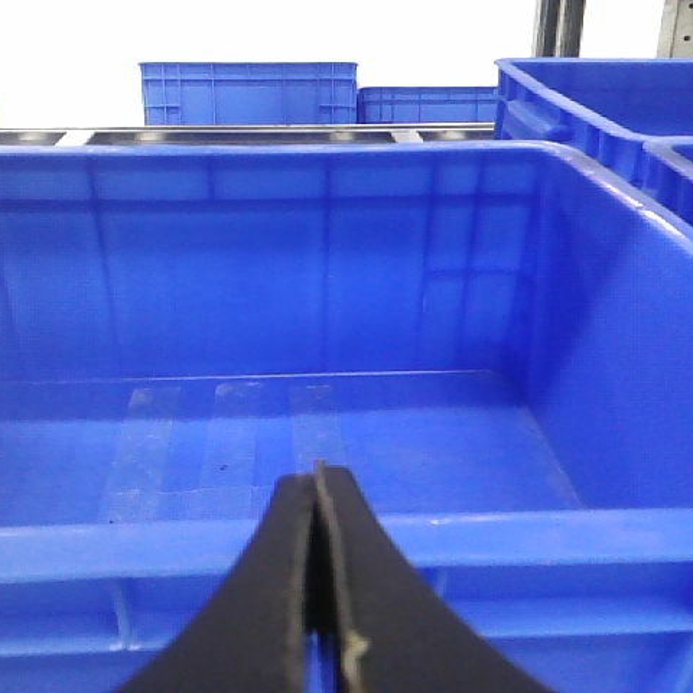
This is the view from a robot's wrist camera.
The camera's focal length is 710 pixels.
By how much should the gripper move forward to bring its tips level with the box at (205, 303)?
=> 307 mm
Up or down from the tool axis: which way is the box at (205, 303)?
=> down
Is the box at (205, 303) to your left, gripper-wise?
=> yep
